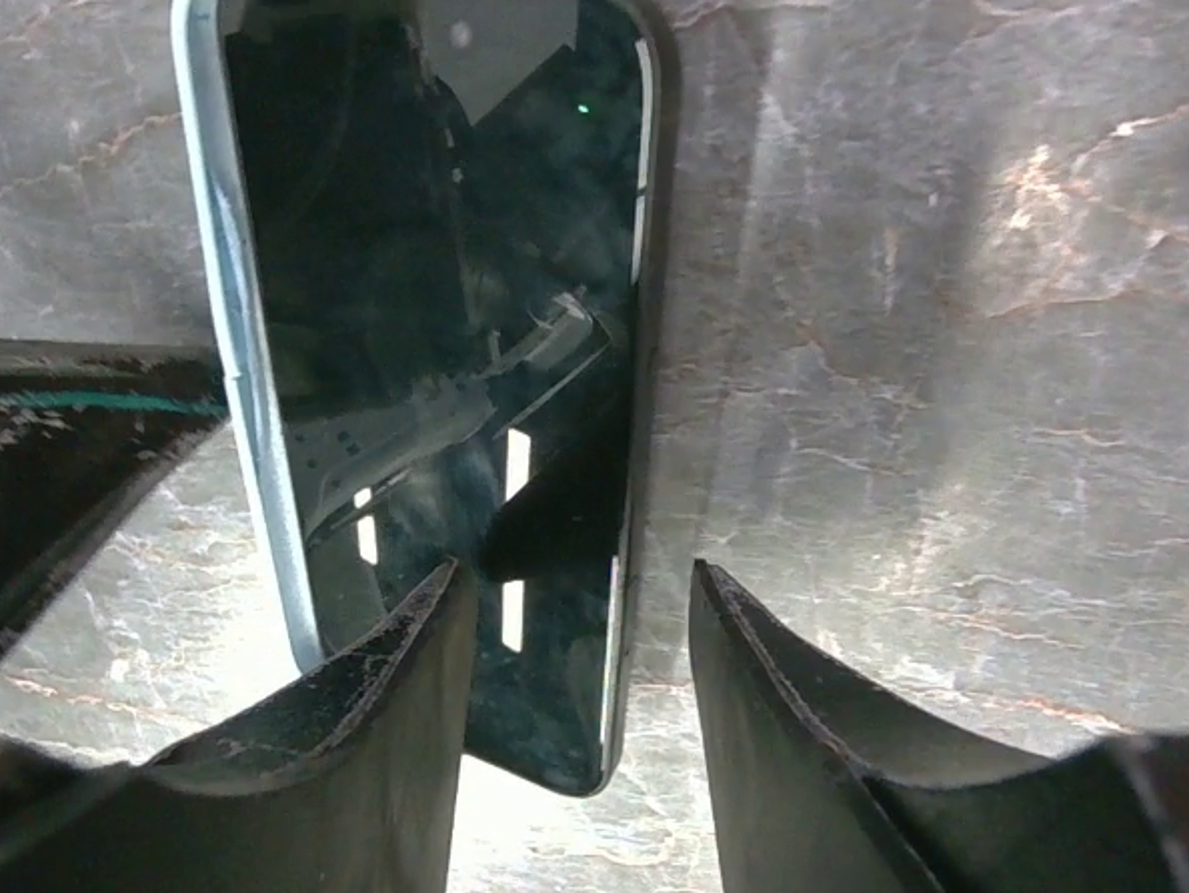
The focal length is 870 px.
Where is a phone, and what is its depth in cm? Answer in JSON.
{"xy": [429, 165], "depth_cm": 13.7}
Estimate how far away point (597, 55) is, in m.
0.124
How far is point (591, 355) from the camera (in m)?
0.146
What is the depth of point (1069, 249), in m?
0.122
